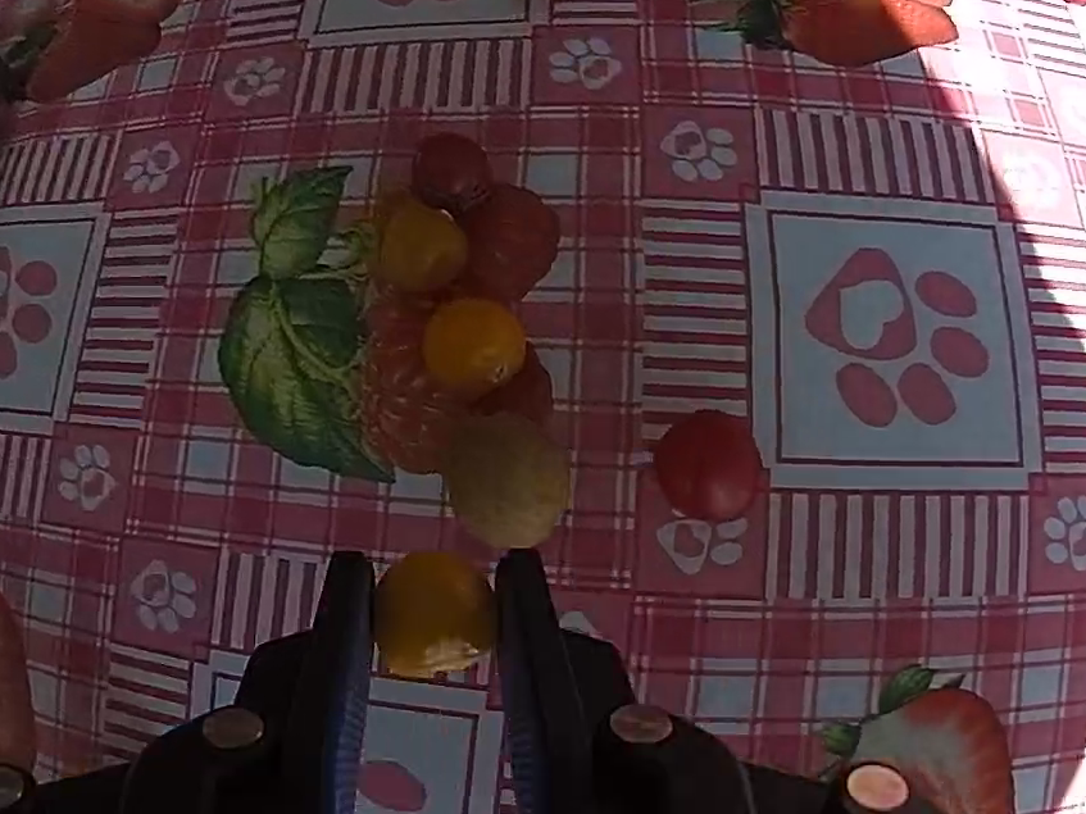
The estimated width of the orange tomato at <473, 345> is 23 mm.
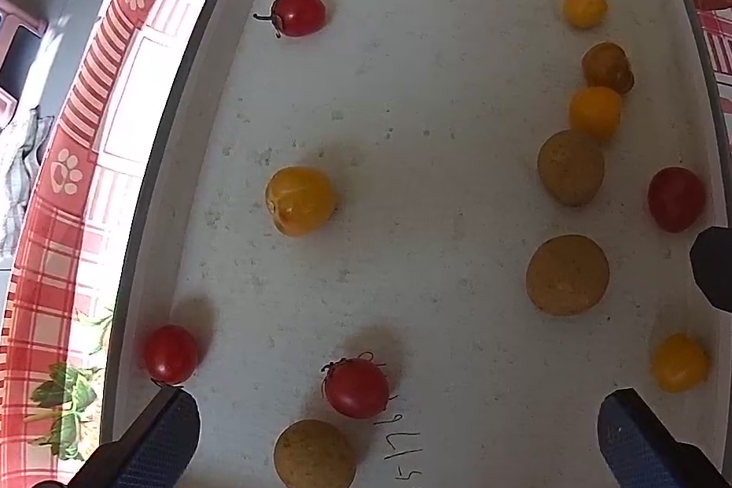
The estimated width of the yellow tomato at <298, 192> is 23 mm.
